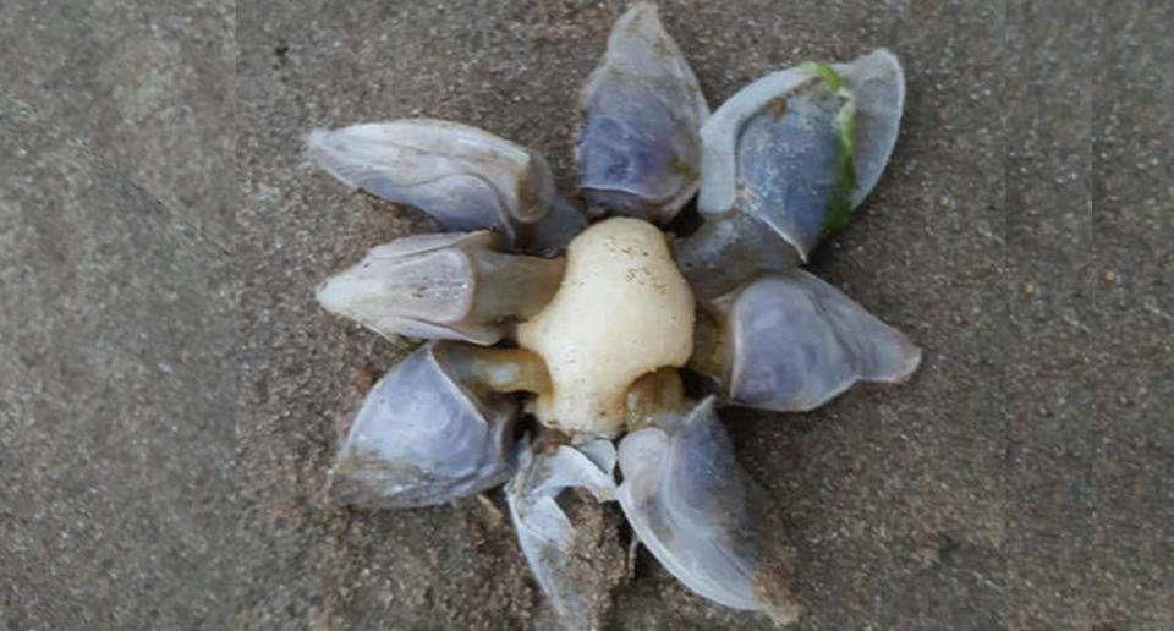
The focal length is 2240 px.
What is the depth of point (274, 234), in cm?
21.2
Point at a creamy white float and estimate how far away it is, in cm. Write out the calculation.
Position in the image: (608, 325)
Opposite edges: (566, 431), (649, 225)
Span in the image = sqrt((649 - 566)^2 + (431 - 225)^2) = 222 px
Physical span ≈ 2.0 cm
Distance = focal length * physical span / span in the image = 2240 * 2.0 / 222 = 20.2 cm
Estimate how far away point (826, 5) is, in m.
0.21
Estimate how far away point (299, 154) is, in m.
0.21
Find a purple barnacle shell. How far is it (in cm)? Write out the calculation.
Position in the image: (440, 173)
Opposite edges: (306, 141), (553, 197)
Span in the image = sqrt((553 - 306)^2 + (197 - 141)^2) = 253 px
Physical span ≈ 2.3 cm
Distance = focal length * physical span / span in the image = 2240 * 2.3 / 253 = 20.4 cm
